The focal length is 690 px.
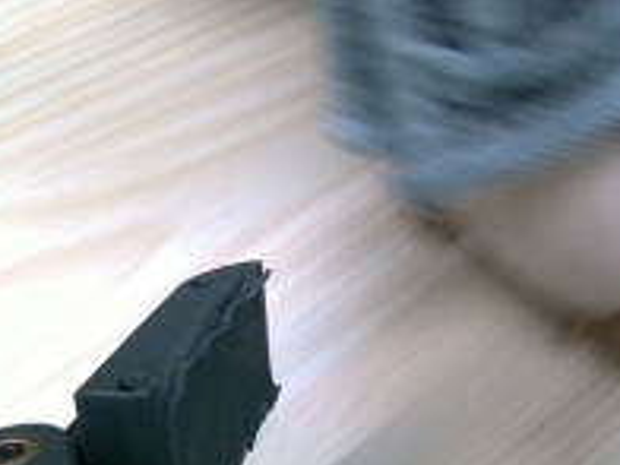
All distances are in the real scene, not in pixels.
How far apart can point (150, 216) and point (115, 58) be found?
0.198 ft

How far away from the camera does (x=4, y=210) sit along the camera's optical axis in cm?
16.4

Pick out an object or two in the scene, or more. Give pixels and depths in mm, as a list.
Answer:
- bear (580, 229): 109 mm

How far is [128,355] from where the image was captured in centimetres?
7.2

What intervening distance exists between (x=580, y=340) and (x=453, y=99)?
2.35 inches

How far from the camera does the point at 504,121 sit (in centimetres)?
9.7

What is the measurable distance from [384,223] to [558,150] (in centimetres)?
6.1

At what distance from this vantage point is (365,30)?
10.4 centimetres

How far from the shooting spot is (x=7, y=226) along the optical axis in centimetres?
16.0

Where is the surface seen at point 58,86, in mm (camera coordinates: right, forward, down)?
(-63, 191, -37)

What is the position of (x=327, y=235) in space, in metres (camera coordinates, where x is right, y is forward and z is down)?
(0.004, 0.151, 0.001)

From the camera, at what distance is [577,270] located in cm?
11.4

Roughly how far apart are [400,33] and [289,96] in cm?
8.6

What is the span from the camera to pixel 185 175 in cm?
16.7

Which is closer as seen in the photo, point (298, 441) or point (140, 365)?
point (140, 365)

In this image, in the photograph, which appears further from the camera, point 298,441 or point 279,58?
point 279,58

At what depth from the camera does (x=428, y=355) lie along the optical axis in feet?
0.425

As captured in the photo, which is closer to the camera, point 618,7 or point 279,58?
point 618,7
